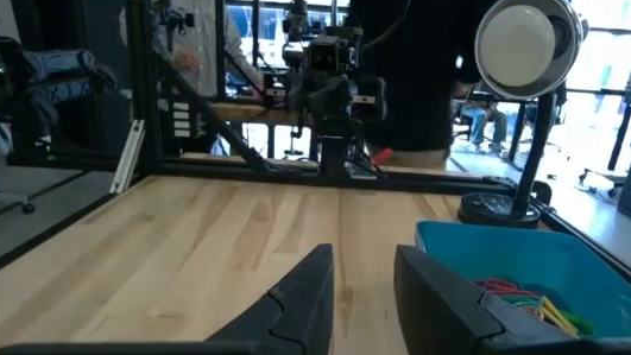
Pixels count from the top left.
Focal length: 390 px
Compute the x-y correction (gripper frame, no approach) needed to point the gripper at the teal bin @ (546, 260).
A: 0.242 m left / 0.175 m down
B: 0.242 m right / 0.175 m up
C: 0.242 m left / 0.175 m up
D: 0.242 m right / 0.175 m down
D
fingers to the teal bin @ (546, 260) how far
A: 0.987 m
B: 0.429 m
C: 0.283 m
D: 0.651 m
B
